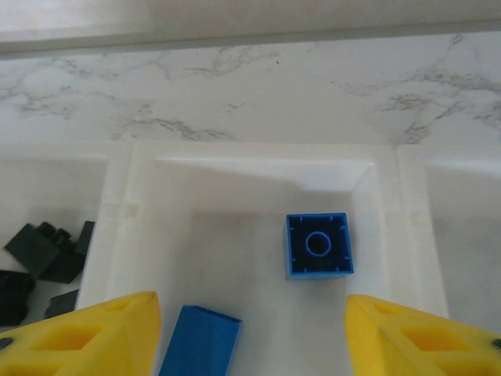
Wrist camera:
fingertips to the blue lego at pixel (315, 238) along approach axis = 70 millimeters
the blue lego at pixel (315, 238) side relative to gripper (left/right) = right
